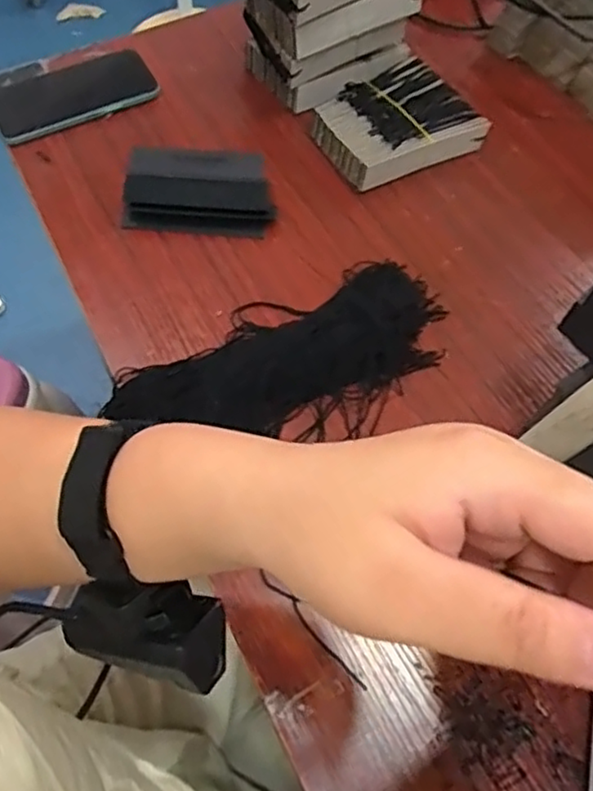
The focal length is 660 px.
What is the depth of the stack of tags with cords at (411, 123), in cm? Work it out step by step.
Opposite edges: (326, 158), (460, 95)
Real span: about 13.8 cm
Span in pixels = sqrt((460 - 326)^2 + (158 - 95)^2) = 148 px
Distance from the camera = focal length * real span / span in pixels = 660 * 13.8 / 148 = 61.5 cm
